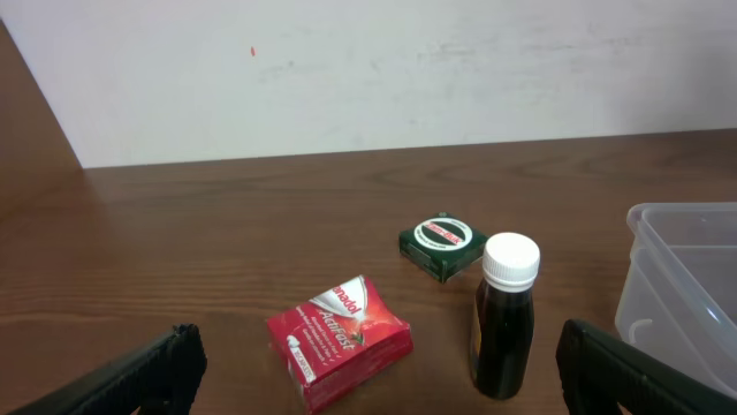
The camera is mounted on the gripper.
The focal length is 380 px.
1. What's the camera's distance to point (544, 204)? Answer in a sentence.
Seen from the camera, point (544, 204) lies at a depth of 44.3 centimetres.
2. What's the camera's distance to point (124, 302)? Answer in a sentence.
Seen from the camera, point (124, 302) lies at a depth of 36.4 centimetres.
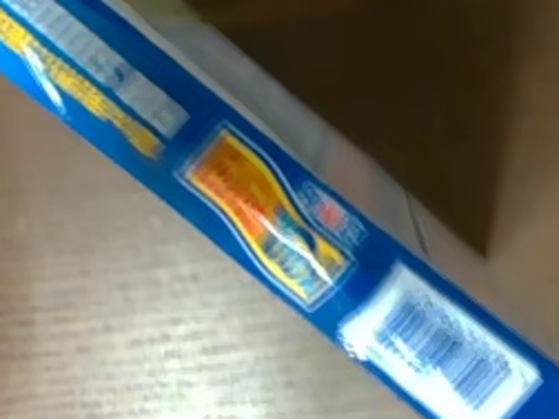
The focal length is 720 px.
3. What's the camera's distance to point (94, 14)? Answer in a sentence.
Seen from the camera, point (94, 14) lies at a depth of 12.6 centimetres.
4. What's the camera's distance to point (458, 167)? Answer in a sentence.
Seen from the camera, point (458, 167) lies at a depth of 22.4 centimetres.
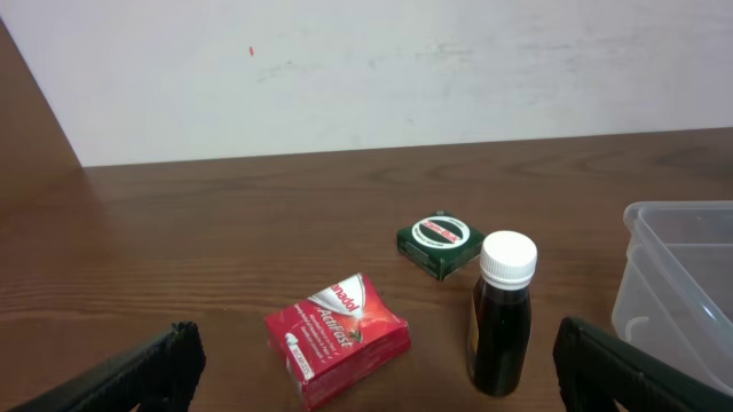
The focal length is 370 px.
5. What's the camera's distance to point (166, 301)? Answer in a sentence.
Seen from the camera, point (166, 301) lies at a depth of 35.8 centimetres.
6. What's the camera's distance to point (538, 17)? Answer in a sentence.
Seen from the camera, point (538, 17) lies at a depth of 51.3 centimetres.
